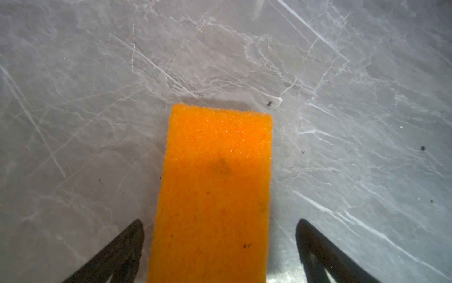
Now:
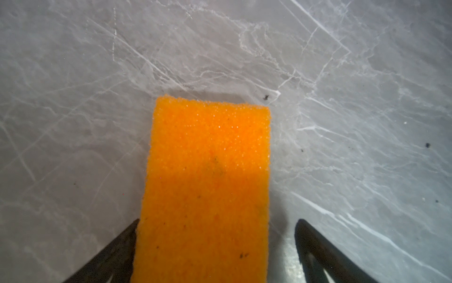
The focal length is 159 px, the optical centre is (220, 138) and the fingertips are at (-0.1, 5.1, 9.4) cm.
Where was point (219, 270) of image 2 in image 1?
[224, 258]
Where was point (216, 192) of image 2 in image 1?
[223, 189]
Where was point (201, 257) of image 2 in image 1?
[209, 245]
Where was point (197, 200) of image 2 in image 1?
[206, 195]
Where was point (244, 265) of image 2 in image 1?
[247, 254]
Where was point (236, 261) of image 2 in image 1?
[239, 251]
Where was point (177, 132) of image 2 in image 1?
[189, 135]
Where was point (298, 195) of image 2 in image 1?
[299, 193]
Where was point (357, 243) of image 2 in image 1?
[355, 239]
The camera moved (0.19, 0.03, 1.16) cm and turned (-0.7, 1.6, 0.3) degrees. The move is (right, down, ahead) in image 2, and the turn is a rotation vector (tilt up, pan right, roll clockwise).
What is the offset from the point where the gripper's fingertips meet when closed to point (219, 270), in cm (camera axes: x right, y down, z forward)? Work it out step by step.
Match in image 1: (224, 258)
Lens distortion: small
With the camera's turn undone = (224, 258) rotated by (0.7, -1.6, -0.3) degrees = (220, 255)
Parallax in y = 255 - 270 = -15 px
Pixels from centre = 255 - 138 = 117 px
Depth = (focal length * move down - pixels from centre * move ahead) / parallax = (159 * 0.03 - 117 * 1.16) / (-15) = (4.77 - 135.72) / (-15) = -130.95 / (-15) = 8.7 cm
Right of the camera: about 0.0 cm
Down from the camera: about 6.8 cm
Offset = (right, down, depth) - fingertips = (0.0, 6.8, 8.7) - (-0.1, 5.1, 9.4) = (0.1, 1.7, -0.7) cm
Between the fingers? maybe
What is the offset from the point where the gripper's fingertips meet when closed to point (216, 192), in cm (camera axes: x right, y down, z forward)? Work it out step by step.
Match in image 1: (223, 189)
Lens distortion: small
With the camera's turn undone = (223, 189) rotated by (0.7, -1.6, -0.3) degrees = (219, 187)
Parallax in y = 187 - 192 = -5 px, too small to triangulate
Depth by eye: about 8.7 cm
Right of the camera: about -0.2 cm
Down from the camera: about 2.8 cm
Offset = (right, down, depth) - fingertips = (-0.2, 2.8, 8.7) - (-0.1, 5.1, 9.4) = (-0.1, -2.3, -0.7) cm
Between the fingers? no
